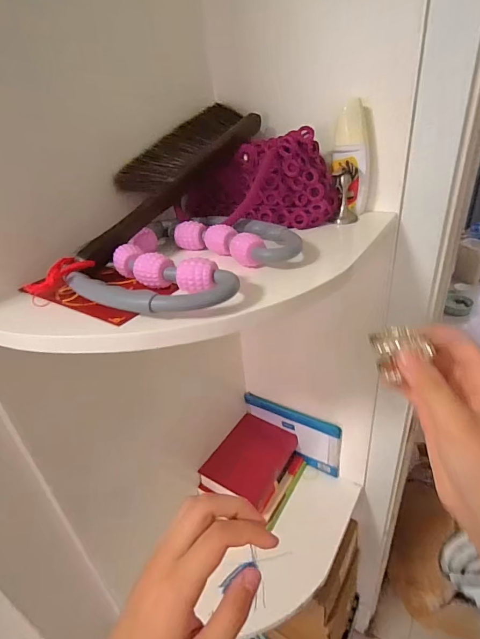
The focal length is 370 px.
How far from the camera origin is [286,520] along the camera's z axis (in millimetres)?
816

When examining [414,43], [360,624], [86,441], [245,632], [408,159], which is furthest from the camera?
[360,624]

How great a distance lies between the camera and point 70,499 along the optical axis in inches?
32.77

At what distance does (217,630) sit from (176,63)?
2.385ft

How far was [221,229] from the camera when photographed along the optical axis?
44.3cm

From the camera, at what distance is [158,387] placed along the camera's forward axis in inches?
39.72

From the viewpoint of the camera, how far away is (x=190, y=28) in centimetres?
59.6

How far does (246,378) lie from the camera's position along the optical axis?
0.922 m

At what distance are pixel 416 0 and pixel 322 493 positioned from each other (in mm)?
898

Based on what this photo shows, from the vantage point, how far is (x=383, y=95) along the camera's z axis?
0.500 m

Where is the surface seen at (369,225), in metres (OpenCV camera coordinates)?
(0.198, -0.145, 0.562)

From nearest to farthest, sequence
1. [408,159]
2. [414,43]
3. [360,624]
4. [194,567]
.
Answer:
[194,567]
[414,43]
[408,159]
[360,624]

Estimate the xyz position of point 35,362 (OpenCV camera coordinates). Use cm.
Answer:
(-44.5, 9.3, 79.6)

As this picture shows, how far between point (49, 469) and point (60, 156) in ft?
2.195

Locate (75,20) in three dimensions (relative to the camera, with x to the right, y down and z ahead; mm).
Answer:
(-222, -406, 496)

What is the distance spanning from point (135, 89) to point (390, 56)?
0.373 m

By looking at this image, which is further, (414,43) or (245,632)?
(245,632)

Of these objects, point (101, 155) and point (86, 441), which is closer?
point (101, 155)

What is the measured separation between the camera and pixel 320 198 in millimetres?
510

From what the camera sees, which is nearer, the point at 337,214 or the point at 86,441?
the point at 337,214

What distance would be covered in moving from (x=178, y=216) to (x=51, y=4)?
0.305 metres

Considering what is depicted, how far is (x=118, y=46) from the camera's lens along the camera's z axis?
21.40 inches

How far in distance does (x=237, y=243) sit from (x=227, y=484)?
61.5 centimetres
